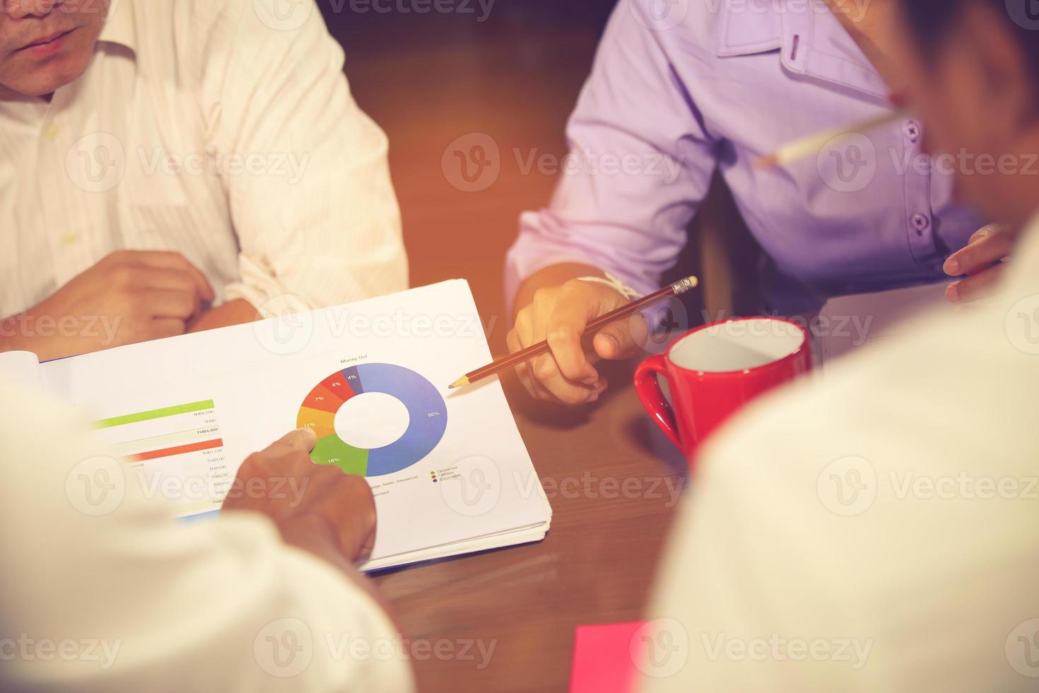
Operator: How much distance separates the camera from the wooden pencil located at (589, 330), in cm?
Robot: The wooden pencil located at (589, 330) appears at a camera distance of 66.1cm.
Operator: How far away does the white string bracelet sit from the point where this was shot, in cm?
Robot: The distance from the camera to the white string bracelet comes out to 75.8cm.
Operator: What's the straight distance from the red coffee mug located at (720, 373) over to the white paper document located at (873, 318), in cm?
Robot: The distance of the red coffee mug located at (720, 373) from the white paper document located at (873, 318) is about 21.9cm.
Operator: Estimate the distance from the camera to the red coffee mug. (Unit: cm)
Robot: The z-distance from the camera to the red coffee mug is 51.9cm.
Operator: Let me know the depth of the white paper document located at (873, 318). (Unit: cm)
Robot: The white paper document located at (873, 318) is at a depth of 68.7cm.
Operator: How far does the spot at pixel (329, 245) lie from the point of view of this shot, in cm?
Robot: The distance from the camera to the spot at pixel (329, 245) is 84.0cm.
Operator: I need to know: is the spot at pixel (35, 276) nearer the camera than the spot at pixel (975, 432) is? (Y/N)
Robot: N
